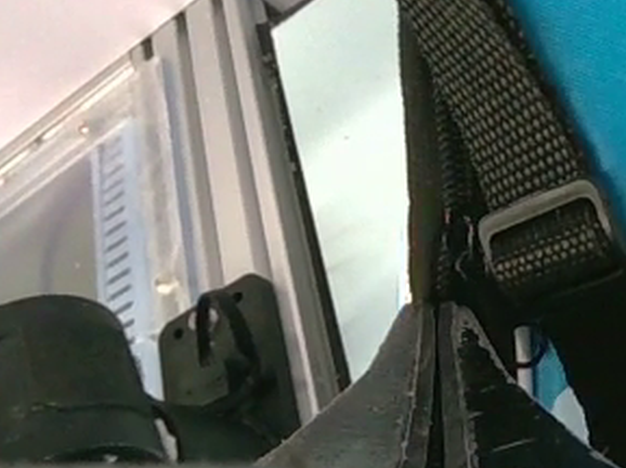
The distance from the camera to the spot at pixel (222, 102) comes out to 49 centimeters.
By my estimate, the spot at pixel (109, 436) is 27 centimeters from the camera.
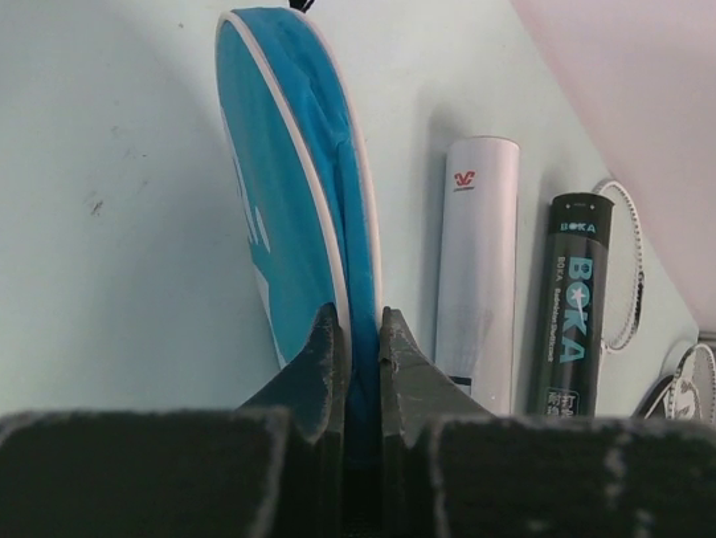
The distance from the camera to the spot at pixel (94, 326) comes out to 29 centimeters.
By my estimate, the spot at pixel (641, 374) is 76 centimeters from the camera.
